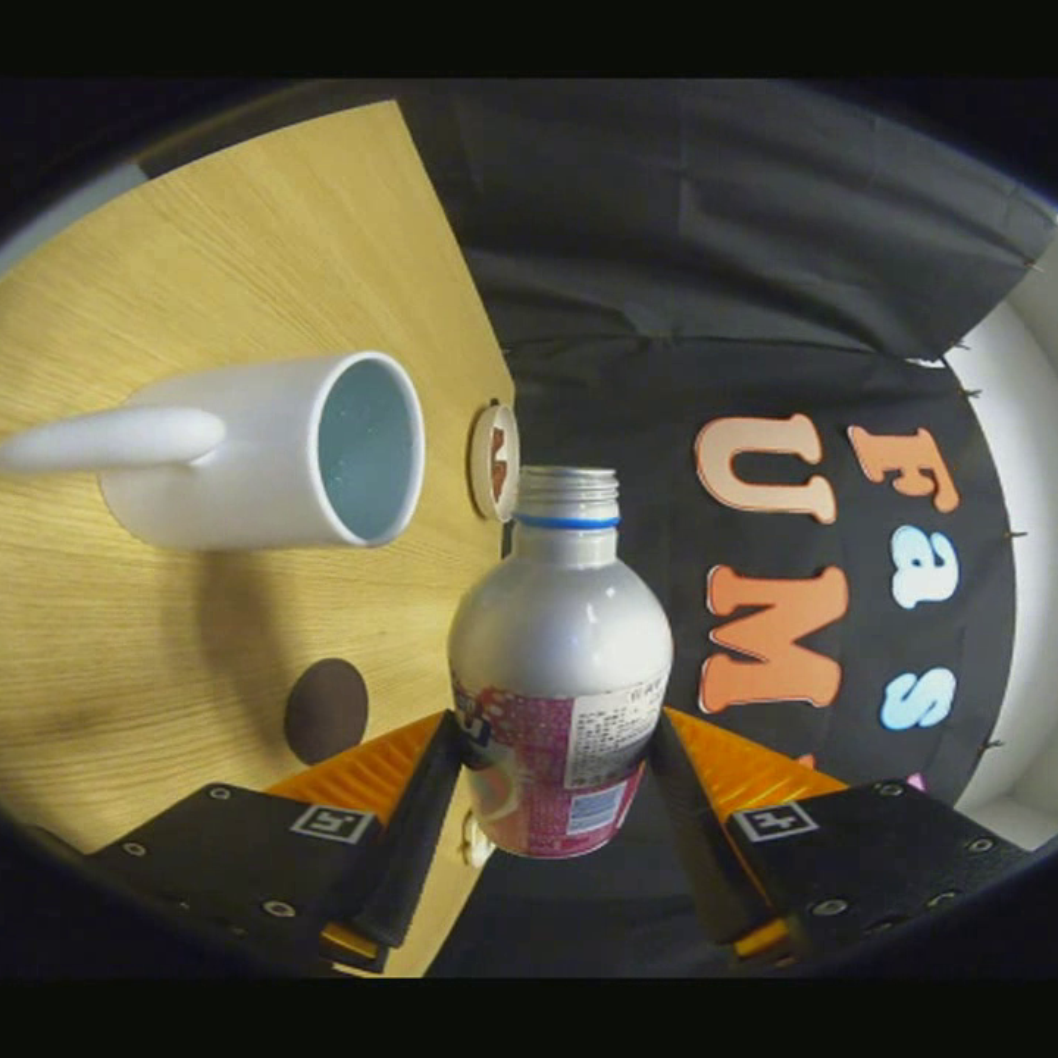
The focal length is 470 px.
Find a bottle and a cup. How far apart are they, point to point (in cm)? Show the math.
Bottle: at (560, 647), depth ≈ 10.5 cm
Cup: at (281, 451), depth ≈ 8.6 cm
Difference across the image ≈ 7.6 cm
Depth difference = 10.5 − 8.6 = 1.9 cm
Total distance = √(difference across the image² + depth difference²) = √(7.6² + 1.9²) = 7.8 cm
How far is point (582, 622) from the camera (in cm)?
10.7
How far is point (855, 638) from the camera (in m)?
0.593
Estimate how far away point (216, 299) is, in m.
0.119
